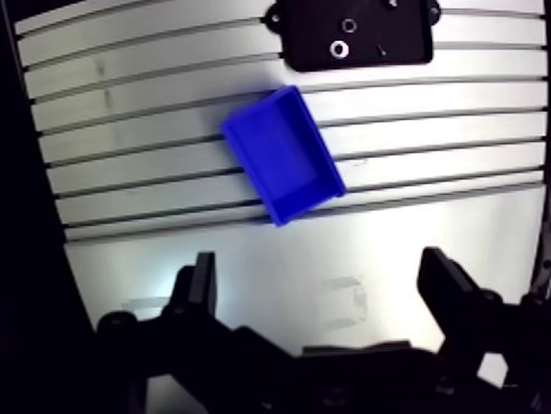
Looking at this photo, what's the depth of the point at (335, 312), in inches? about 26.6 inches
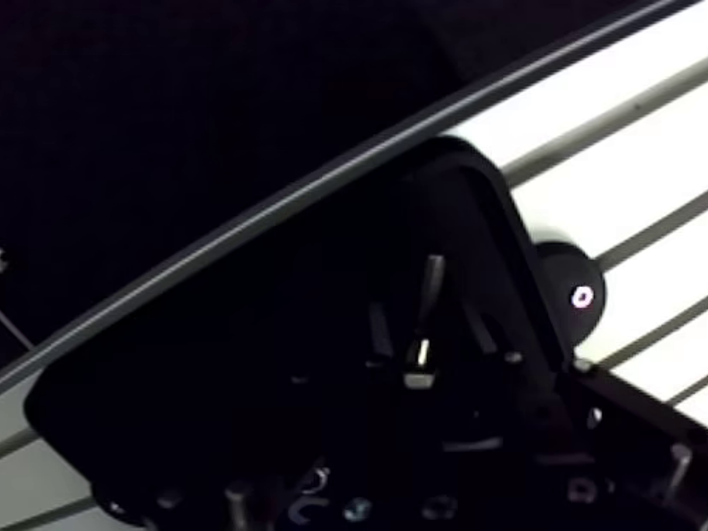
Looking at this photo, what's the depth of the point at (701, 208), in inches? about 7.3 inches
